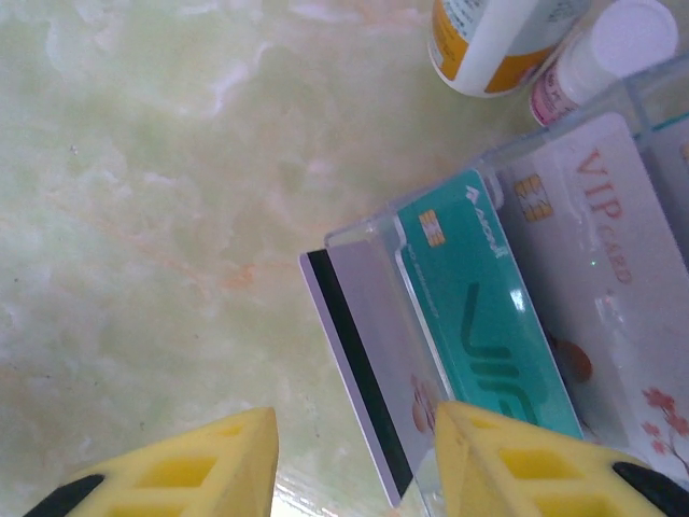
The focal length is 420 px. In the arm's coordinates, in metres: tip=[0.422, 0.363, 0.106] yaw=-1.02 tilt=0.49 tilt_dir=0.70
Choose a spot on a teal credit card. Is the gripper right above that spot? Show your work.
Teal credit card: at (455, 259)
Spot straight below the gripper: (365, 380)
Offset right in the picture ≈ 0.029 m
Offset up in the picture ≈ 0.037 m
Picture right, in the arm's axes = (cos(yaw), sin(yaw)) = (cos(-1.02), sin(-1.02)) = (0.523, -0.852)
Picture up, in the arm's axes = (-sin(yaw), cos(yaw)) = (0.852, 0.523)
Move = offset right * picture right + offset up * picture up = 0.029 * (0.523, -0.852) + 0.037 * (0.852, 0.523) = (0.047, -0.005) m
New position = tip + move = (0.422, 0.363) + (0.047, -0.005) = (0.469, 0.358) m
Distance to move = sqrt(0.047^2 + (-0.005)^2) = 0.047 m
Lined up (within 0.02 m)? 0.047 >= 0.02, so no
